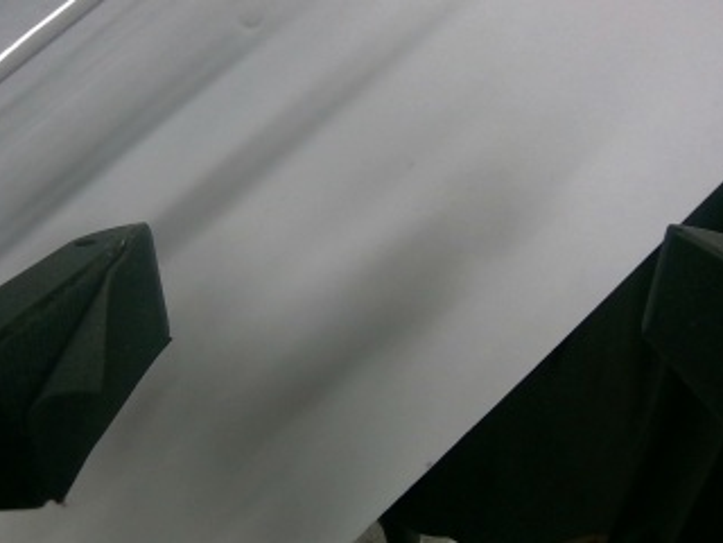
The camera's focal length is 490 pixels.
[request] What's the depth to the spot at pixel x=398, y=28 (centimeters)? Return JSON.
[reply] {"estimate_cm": 11.2}
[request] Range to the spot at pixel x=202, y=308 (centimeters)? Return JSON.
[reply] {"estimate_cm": 11.2}
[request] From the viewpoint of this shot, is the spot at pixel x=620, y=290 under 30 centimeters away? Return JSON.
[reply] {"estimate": true}
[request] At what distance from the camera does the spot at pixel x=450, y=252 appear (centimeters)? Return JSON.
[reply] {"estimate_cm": 12.5}
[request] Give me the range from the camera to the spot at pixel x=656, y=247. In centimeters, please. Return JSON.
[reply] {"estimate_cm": 14.2}
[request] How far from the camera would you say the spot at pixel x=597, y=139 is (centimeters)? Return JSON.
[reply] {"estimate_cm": 13.0}
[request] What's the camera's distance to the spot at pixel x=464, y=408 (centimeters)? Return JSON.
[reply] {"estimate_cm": 13.5}
